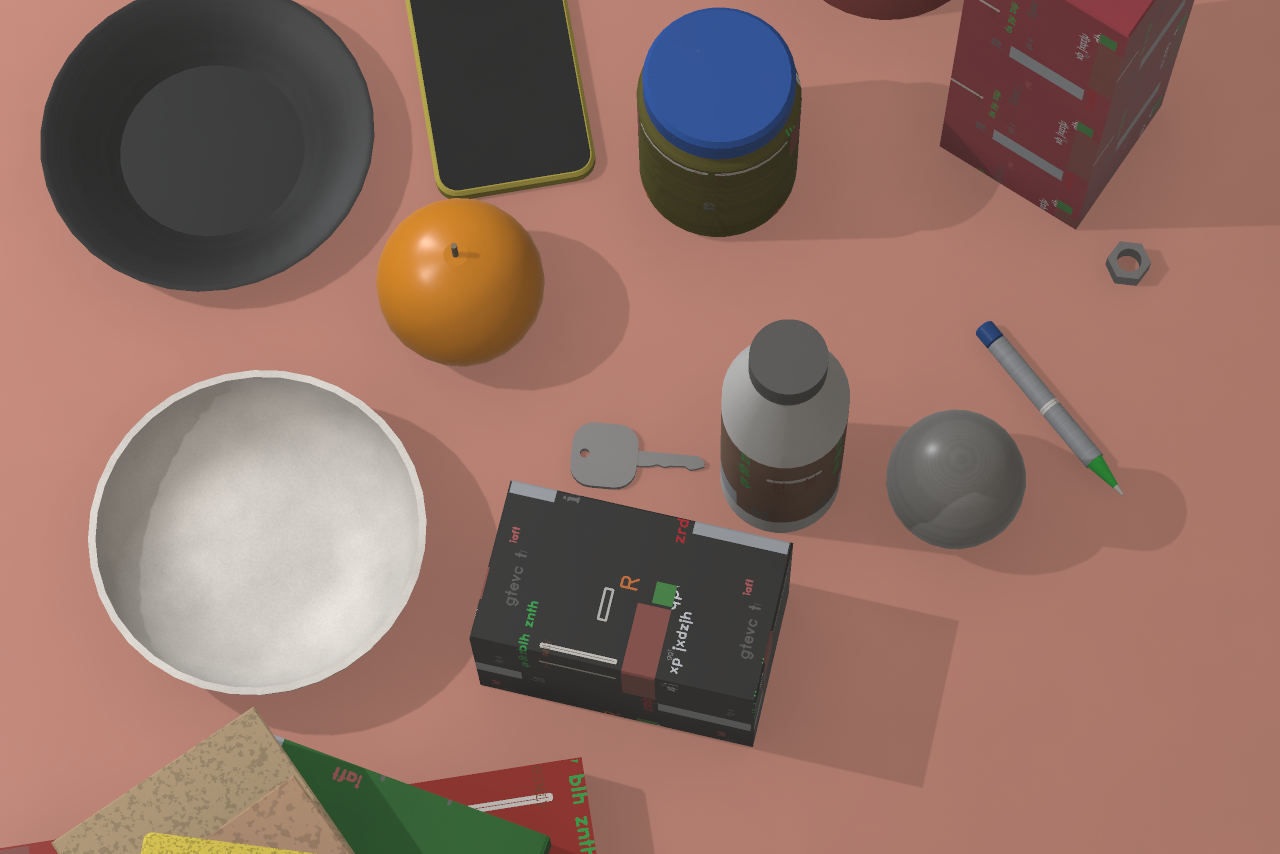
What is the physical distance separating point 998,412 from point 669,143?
0.182 metres

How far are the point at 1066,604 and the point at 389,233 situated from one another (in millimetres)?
326

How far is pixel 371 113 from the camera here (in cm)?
150.2

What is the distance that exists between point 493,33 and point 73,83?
0.181 meters

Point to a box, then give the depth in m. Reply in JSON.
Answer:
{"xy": [631, 612], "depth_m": 1.375}

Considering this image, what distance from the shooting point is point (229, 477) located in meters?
1.470

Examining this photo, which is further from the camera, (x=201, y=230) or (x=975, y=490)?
(x=201, y=230)

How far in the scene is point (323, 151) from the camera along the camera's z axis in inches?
59.43

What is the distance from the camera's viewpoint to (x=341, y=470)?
146.5cm

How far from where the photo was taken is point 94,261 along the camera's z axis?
1505 millimetres

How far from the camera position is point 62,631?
145.5 centimetres

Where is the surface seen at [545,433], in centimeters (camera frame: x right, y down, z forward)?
(-3.9, 0.3, 147.8)

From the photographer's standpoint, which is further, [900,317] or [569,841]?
[900,317]

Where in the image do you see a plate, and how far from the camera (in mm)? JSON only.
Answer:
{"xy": [207, 140], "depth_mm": 1517}

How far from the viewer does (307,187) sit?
1.506 metres

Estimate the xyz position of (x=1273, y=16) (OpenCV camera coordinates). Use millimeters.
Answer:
(274, -178, 1532)

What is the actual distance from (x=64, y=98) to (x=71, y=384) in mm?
124

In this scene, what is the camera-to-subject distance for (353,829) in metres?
1.377
